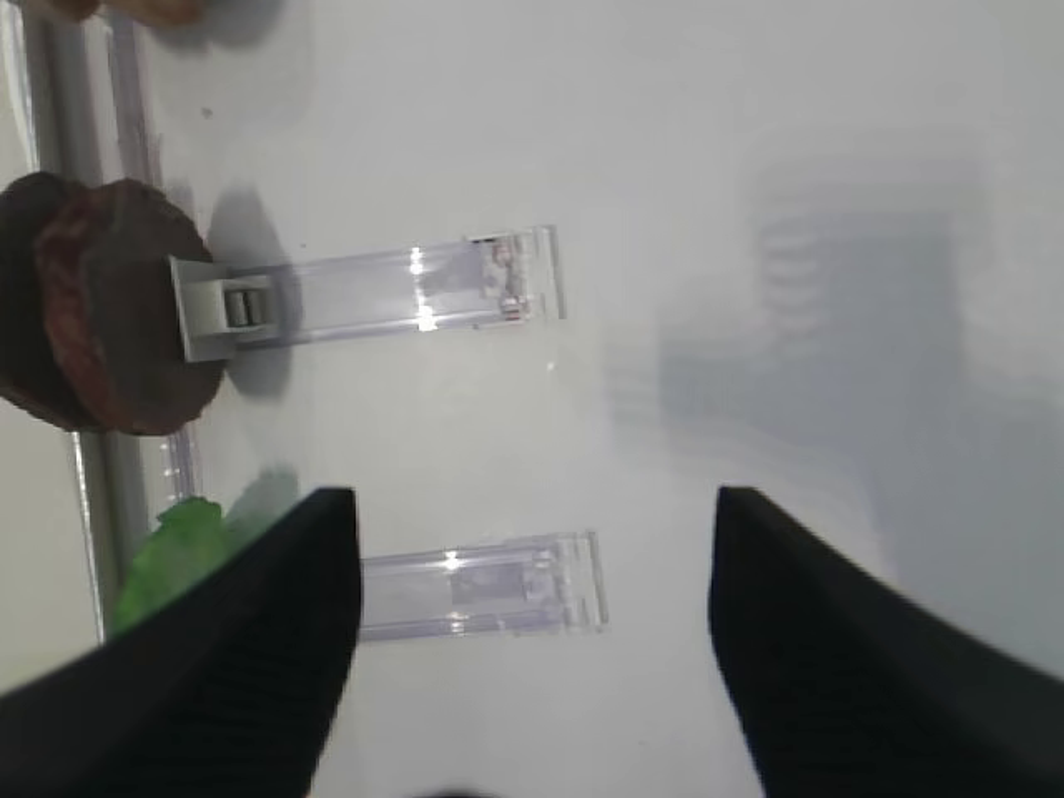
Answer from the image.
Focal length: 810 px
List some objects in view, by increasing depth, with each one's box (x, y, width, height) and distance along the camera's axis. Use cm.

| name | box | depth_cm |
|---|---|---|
| dark brown round object | [37, 180, 187, 256] | 26.3 |
| dark brown round object | [0, 173, 98, 258] | 27.0 |
| green plastic object | [111, 497, 127, 136] | 29.6 |
| white plastic clip | [171, 258, 107, 104] | 30.0 |
| clear plastic strip | [236, 241, 286, 106] | 33.3 |
| clear plastic strip | [361, 530, 247, 112] | 33.4 |

